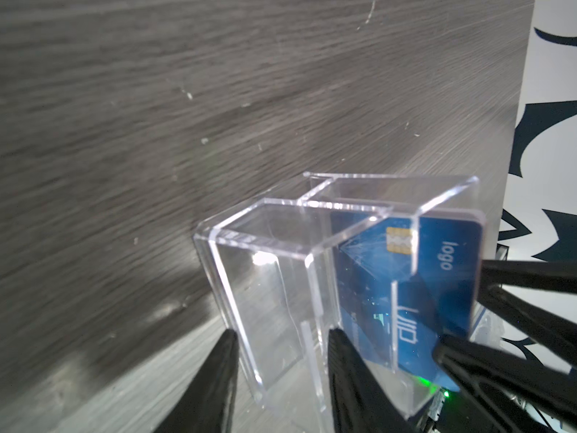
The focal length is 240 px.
State the gripper-frame displacement from the fingertips to the blue credit card near [435, 294].
Right by 5.8 cm, up by 2.3 cm and forward by 0.4 cm
